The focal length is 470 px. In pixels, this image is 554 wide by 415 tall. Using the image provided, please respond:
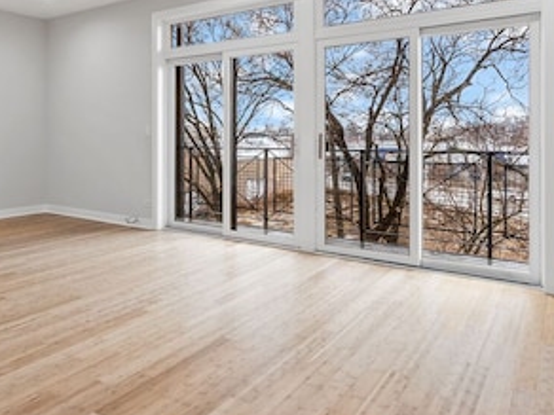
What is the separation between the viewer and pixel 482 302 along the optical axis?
3.52 m

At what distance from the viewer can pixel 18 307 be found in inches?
113

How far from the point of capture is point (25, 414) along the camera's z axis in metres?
1.84

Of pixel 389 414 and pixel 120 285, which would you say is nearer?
pixel 389 414

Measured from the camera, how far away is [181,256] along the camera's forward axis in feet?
14.1

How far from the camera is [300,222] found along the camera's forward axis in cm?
467

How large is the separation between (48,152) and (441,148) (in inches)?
201

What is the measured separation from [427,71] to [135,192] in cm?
348

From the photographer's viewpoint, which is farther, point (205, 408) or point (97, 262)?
point (97, 262)

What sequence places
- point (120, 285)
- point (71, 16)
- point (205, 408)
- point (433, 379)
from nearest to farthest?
1. point (205, 408)
2. point (433, 379)
3. point (120, 285)
4. point (71, 16)

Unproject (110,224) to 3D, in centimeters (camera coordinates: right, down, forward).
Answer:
(-212, 20, 572)

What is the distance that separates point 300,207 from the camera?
464 cm

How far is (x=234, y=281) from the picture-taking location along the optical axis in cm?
367

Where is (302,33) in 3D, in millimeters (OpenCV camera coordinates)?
(210, -1680, 4440)

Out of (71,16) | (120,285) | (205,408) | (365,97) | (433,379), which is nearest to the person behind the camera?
(205,408)

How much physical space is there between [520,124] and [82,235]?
421cm

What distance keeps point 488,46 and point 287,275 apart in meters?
2.41

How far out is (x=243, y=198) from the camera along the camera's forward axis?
17.3ft

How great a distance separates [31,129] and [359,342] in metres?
5.43

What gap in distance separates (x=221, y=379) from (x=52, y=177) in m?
5.24

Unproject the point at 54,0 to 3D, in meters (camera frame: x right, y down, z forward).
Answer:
(-2.79, -2.58, 5.21)

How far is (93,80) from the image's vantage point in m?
5.77
